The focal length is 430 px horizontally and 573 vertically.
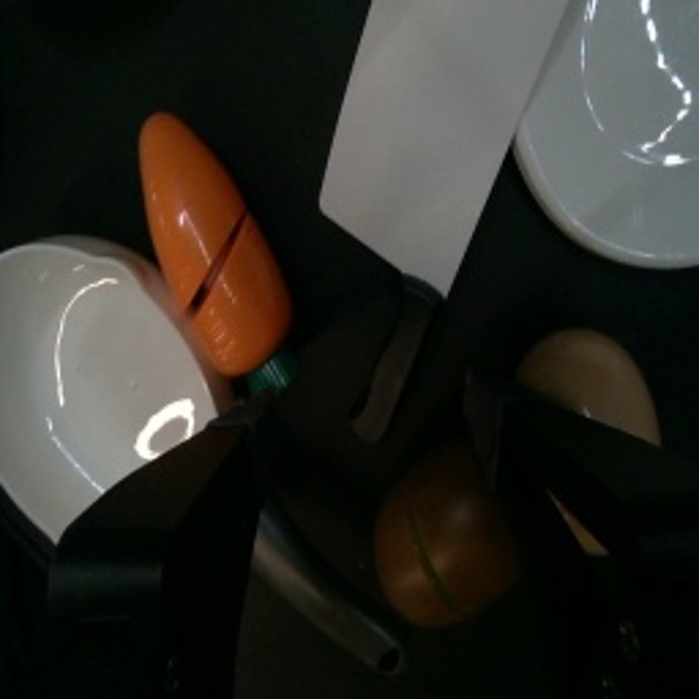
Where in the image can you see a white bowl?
(77, 397)

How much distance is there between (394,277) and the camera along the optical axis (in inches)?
5.76

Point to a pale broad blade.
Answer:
[438,124]

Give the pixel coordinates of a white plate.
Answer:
[643,137]

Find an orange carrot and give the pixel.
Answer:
[219, 241]

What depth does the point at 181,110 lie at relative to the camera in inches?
5.81

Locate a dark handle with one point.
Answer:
[397, 364]
